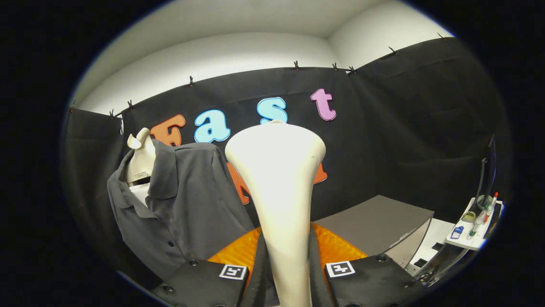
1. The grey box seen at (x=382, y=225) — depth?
0.354 meters
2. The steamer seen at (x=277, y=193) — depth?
0.114 meters
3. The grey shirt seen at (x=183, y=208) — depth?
0.289 meters
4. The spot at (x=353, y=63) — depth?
1.207 meters
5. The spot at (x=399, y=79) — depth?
0.736 meters
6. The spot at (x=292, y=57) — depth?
1.135 meters
